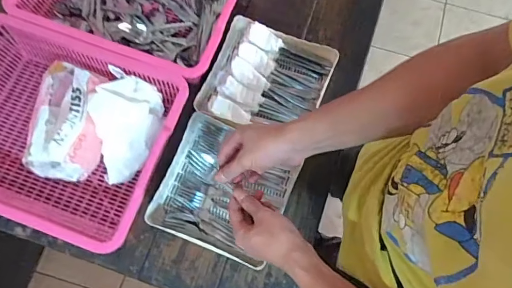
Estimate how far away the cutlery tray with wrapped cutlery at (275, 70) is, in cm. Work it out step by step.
Endpoints: (215, 61), (320, 104)
True size: about 21.3 cm
Apparent size = sqrt((320 - 215)^2 + (104 - 61)^2) = 113 px
Focal length: about 390 px
Depth = focal length * true size / apparent size = 390 * 21.3 / 113 = 73.5 cm
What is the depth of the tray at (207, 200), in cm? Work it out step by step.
Endpoints: (171, 162), (284, 210)
True size: about 21.8 cm
Apparent size = sqrt((284 - 171)^2 + (210 - 162)^2) = 123 px
Depth = focal length * true size / apparent size = 390 * 21.8 / 123 = 69.1 cm
